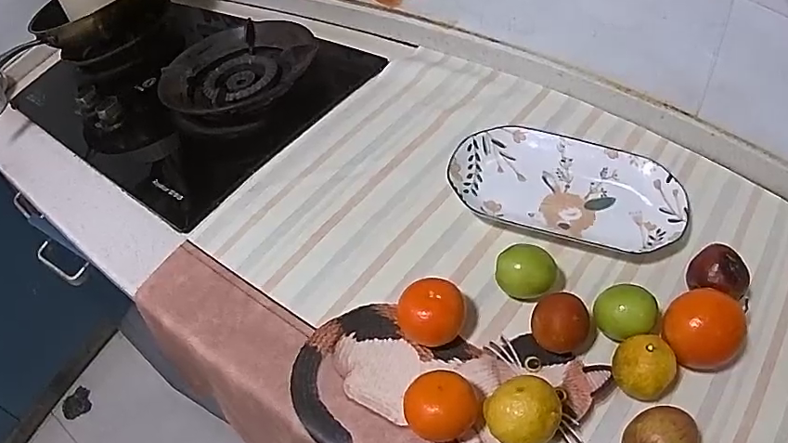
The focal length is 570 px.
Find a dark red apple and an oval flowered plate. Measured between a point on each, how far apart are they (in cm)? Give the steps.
Dark red apple: pixel (718, 266), depth ≈ 52.0 cm
Oval flowered plate: pixel (574, 189), depth ≈ 64.6 cm
Difference across the image ≈ 15.4 cm
Depth difference = 64.6 − 52.0 = 12.6 cm
Straight-line distance = √(difference across the image² + depth difference²) = √(15.4² + 12.6²) = 19.9 cm
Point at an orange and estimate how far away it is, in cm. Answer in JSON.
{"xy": [704, 324], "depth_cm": 48.2}
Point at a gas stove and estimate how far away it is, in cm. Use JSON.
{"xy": [177, 164], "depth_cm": 69.6}
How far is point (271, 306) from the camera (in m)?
0.574
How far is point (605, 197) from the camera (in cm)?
63.9
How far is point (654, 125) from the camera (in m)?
0.701
